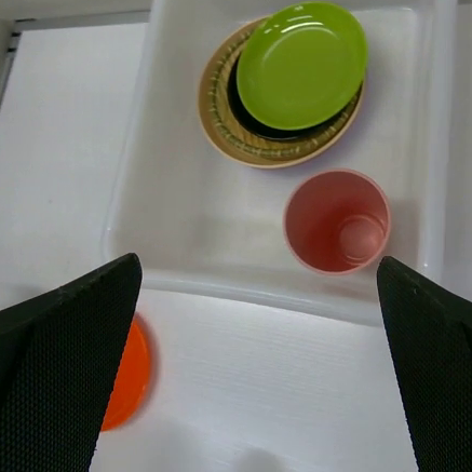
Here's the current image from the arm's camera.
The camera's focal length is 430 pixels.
**Question:** The pink cup is the target. Which way does the woven bamboo plate at 244,147 have to move in the image to reach it, right or left?
**Answer:** right

**Question:** Does the lime green plate at 301,64 come in narrower than 9 inches? True or false?
**Answer:** true

**Question:** To end up at the black plate at 241,115, should the pink cup be nudged left or right?
**Answer:** left

**Question:** Compared to the woven bamboo plate at 244,147, is the lime green plate at 301,64 down or up on screen?
**Answer:** up

**Question:** In the image, to move the pink cup to the lime green plate at 301,64, is the direction down or up?
**Answer:** up

**Question:** If the black plate at 241,115 had to go to where the lime green plate at 301,64 is, what would the move be in the camera's left/right, up/down and forward/back directions? (in inches)
**Answer:** 2.7 inches right, then 2.1 inches up, then 0.5 inches back

